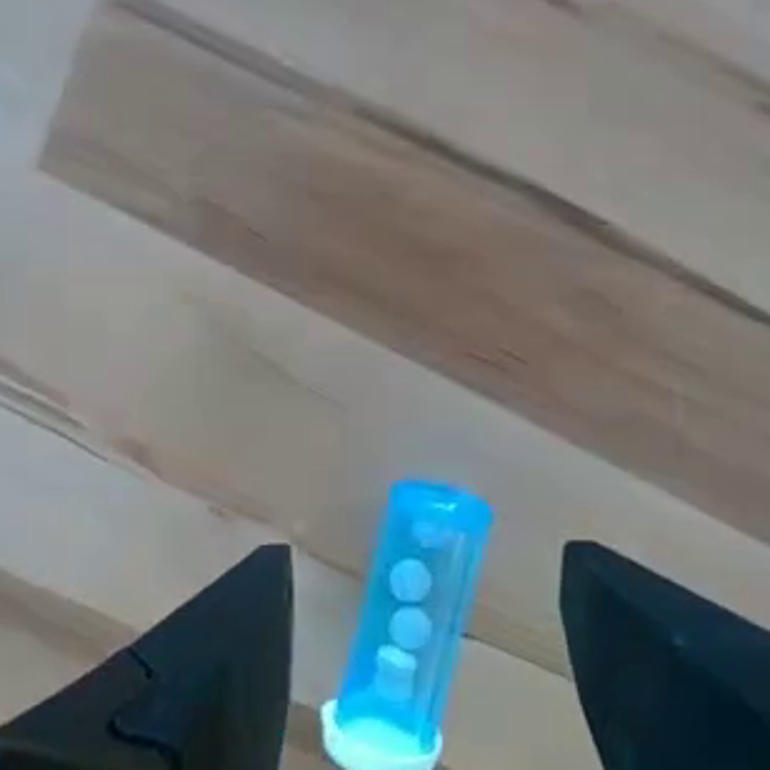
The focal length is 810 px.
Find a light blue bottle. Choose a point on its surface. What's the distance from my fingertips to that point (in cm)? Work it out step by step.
Where the fingertips would meet: at (441, 575), depth ≈ 10.9 cm
Light blue bottle: at (383, 713), depth ≈ 17.7 cm
Forward = object depth − fingertip depth = 17.7 − 10.9 = 6.8 cm
Right of the fingertips ≈ -0.6 cm
Down from the fingertips ≈ 4.2 cm
Total distance = √(forward² + right² + down²) = √(6.8² + (-0.6)² + 4.2²) = 8.0 cm
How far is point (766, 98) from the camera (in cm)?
16.0
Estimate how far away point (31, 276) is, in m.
0.171
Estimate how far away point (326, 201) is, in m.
0.167
